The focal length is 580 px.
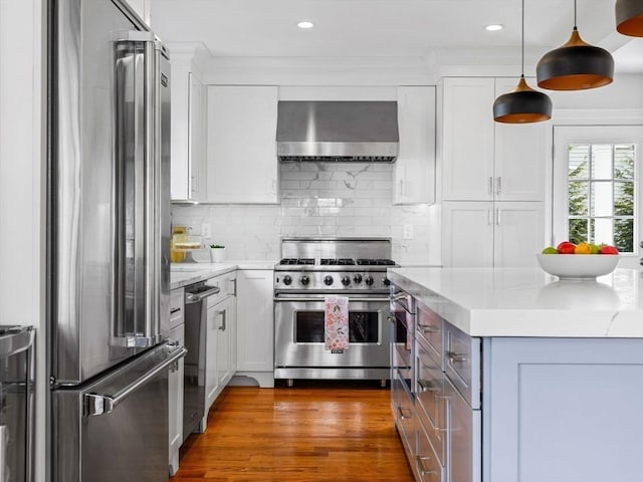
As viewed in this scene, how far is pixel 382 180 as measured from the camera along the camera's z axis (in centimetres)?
493

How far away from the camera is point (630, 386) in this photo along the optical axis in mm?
1312

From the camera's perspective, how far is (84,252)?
1423mm

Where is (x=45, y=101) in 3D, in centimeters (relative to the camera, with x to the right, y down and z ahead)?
(-64, -33, 135)

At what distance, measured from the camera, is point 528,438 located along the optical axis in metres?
1.32

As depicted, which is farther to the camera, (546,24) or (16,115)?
(546,24)

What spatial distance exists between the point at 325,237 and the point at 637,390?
145 inches

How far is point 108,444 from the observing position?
1.57m

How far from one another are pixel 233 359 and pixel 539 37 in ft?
10.5

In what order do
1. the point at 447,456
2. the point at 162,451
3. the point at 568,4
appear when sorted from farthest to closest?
1. the point at 568,4
2. the point at 162,451
3. the point at 447,456

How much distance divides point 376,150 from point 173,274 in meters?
2.13

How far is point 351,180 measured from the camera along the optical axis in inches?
194

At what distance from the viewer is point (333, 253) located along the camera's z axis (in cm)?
491

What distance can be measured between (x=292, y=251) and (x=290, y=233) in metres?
0.16

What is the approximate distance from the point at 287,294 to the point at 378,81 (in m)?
1.84

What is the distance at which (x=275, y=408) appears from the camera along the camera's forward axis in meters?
3.79

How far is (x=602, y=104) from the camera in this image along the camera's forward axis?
199 inches

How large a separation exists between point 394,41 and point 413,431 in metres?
2.86

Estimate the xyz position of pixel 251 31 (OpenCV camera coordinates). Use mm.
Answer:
(-486, -1459, 4035)

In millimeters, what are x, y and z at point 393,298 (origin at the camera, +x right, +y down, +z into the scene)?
(403, 324, 3254)

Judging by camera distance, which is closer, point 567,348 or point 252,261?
point 567,348

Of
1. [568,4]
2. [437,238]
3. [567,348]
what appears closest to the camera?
[567,348]

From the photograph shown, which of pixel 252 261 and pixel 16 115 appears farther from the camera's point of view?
pixel 252 261
